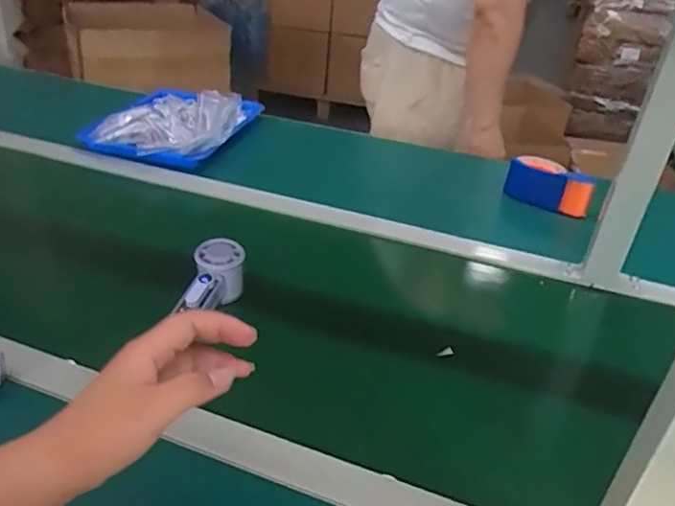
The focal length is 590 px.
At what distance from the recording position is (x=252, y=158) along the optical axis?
1.115 metres

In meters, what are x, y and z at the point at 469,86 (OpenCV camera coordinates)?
(0.276, -0.350, 1.260)

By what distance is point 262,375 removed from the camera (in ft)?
1.975

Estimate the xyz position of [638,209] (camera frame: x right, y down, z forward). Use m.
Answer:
(0.359, -0.052, 0.733)

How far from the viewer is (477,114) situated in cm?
129.3

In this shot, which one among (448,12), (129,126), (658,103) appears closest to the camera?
(658,103)

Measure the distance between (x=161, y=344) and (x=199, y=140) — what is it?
2.228 feet

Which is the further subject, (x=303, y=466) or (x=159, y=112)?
(x=159, y=112)

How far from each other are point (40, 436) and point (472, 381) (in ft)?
1.551

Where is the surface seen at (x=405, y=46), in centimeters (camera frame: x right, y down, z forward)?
(15.0, -46.4, 133.5)

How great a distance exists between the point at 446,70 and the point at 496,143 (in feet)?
0.655

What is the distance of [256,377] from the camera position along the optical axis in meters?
0.596

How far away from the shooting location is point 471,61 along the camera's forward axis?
4.027 ft

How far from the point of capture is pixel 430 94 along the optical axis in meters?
1.367

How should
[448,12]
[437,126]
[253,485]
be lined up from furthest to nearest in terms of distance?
[437,126] → [448,12] → [253,485]

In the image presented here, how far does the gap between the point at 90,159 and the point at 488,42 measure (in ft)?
2.544

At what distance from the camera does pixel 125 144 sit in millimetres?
1016

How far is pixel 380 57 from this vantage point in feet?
4.441

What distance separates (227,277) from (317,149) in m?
0.569

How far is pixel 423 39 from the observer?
4.342 feet

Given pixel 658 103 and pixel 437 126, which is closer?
pixel 658 103

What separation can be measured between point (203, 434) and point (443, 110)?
1.071 m

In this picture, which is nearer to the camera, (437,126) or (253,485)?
(253,485)
